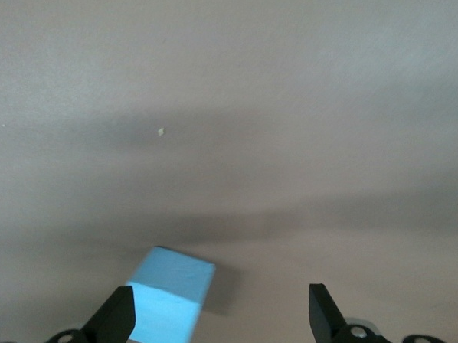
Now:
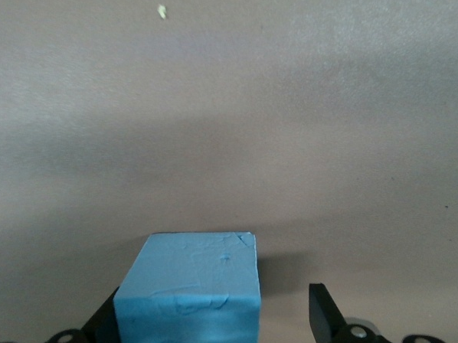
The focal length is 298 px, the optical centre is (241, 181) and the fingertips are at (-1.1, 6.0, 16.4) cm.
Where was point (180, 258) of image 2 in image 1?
[167, 269]
